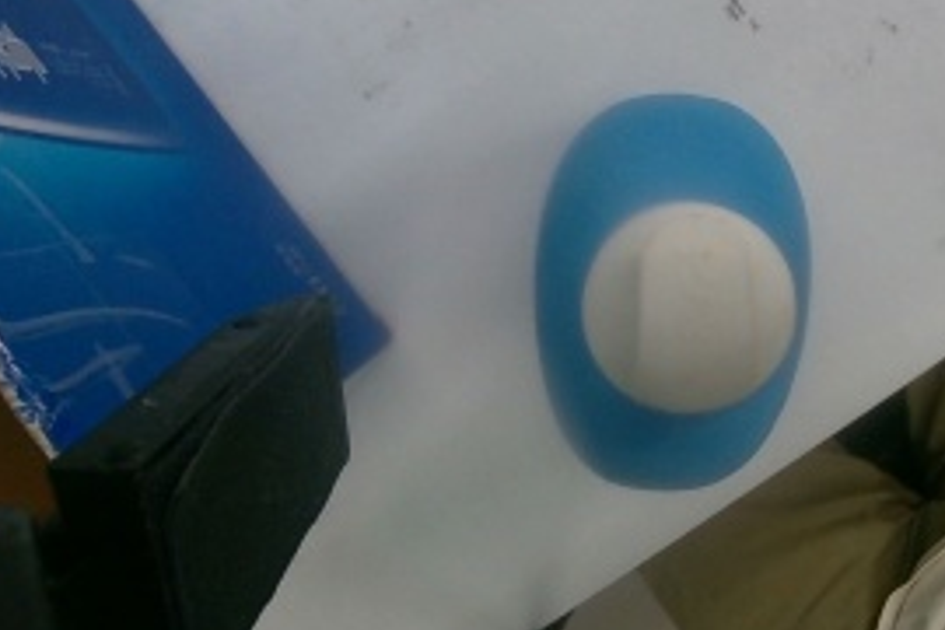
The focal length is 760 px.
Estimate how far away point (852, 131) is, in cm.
29.6
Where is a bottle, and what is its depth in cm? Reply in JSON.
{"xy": [673, 288], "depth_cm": 10.9}
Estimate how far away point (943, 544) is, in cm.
43.0
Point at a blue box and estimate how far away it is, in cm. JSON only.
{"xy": [40, 120], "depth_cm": 19.3}
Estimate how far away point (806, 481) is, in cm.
47.3
